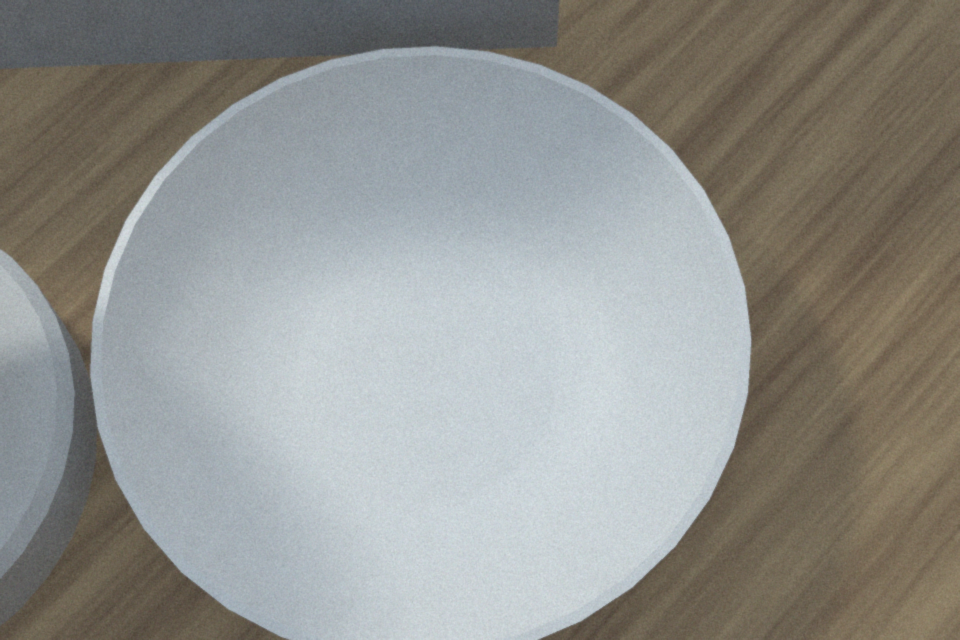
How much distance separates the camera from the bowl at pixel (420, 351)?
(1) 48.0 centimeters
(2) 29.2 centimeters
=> 1
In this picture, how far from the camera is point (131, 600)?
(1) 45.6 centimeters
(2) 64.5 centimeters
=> 1
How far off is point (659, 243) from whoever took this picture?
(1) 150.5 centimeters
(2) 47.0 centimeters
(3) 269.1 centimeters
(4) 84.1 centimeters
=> 2
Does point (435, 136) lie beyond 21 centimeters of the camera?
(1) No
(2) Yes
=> 2
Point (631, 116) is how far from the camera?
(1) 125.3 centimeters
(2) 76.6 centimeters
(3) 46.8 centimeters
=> 3
